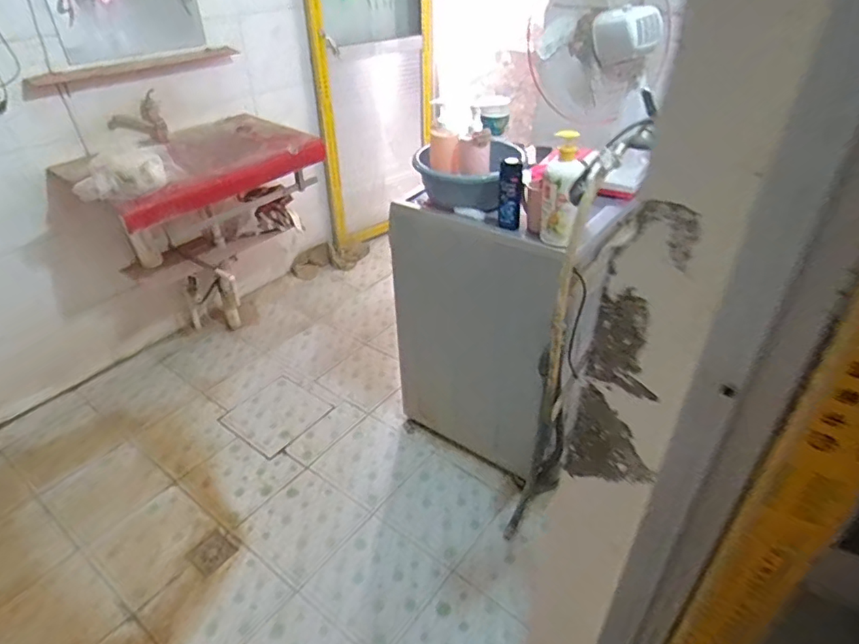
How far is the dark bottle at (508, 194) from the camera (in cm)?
128.6
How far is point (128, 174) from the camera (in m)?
1.571
